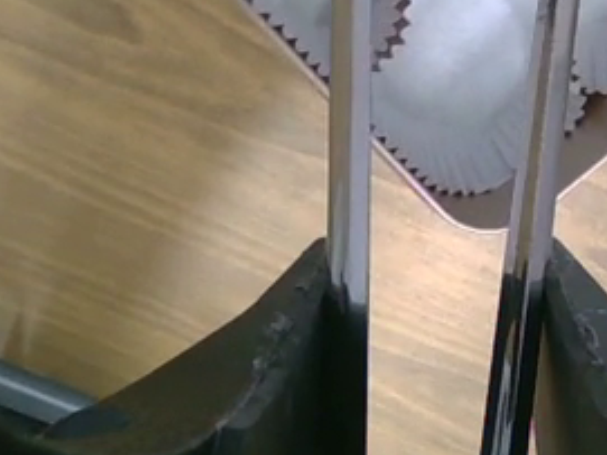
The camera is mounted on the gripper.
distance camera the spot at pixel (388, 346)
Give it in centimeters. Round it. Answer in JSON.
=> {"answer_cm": 33}
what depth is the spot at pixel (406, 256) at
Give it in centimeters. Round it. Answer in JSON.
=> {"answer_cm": 31}
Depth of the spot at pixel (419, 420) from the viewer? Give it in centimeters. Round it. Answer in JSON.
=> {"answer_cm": 34}
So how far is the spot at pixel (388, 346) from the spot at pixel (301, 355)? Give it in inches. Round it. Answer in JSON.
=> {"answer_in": 9}
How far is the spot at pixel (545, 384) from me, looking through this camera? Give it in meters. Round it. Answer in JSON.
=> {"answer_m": 0.12}
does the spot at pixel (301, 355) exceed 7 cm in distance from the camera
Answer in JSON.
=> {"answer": true}
